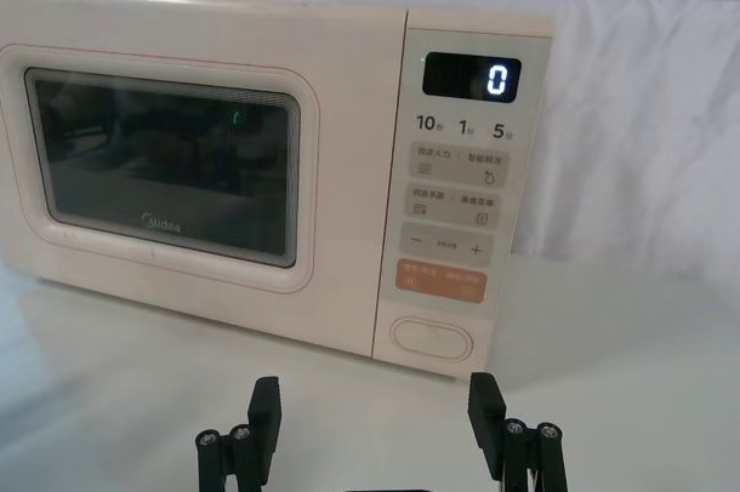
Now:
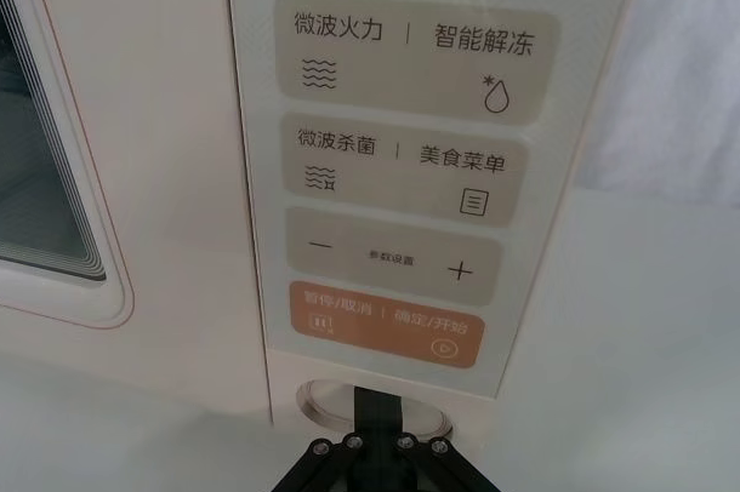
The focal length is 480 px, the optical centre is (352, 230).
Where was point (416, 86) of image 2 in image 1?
[461, 174]
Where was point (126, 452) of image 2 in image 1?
[287, 369]
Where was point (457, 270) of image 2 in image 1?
[475, 250]
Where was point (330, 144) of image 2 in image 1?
[426, 195]
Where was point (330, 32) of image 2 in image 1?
[430, 154]
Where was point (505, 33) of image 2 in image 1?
[492, 157]
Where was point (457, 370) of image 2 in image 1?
[474, 304]
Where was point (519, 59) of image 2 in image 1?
[497, 166]
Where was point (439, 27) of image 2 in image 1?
[470, 154]
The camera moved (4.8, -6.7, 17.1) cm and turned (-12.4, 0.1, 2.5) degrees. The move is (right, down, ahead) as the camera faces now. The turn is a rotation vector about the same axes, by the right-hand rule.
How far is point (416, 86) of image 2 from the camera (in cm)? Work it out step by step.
Match in image 1: (461, 174)
Lens distortion: small
Without the rotation = (461, 174) rotated by (12.4, -0.1, -2.5) degrees = (461, 59)
Shift in x = 461 − 416 = 45 px
Pixels from centre = 461 − 352 = 109 px
Depth = (focal length × move right − pixels from centre × move ahead) ÷ shift = (480 × 4.8 − 109 × 17.1) ÷ 45 = (2304 − 1863.9) ÷ 45 = 440.1 ÷ 45 = 9.8 cm
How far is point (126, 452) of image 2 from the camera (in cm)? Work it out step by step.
Match in image 1: (287, 369)
Lens distortion: small
Without the rotation = (287, 369) rotated by (12.4, -0.1, -2.5) degrees = (292, 264)
Shift in y = 264 − 452 = -188 px
Pixels from centre = 264 − 230 = 34 px
Depth = (focal length × move down − pixels from centre × move ahead) ÷ shift = (480 × (-6.7) − 34 × 17.1) ÷ (-188) = (-3216 − 581.4) ÷ (-188) = -3797.4 ÷ (-188) = 20.2 cm
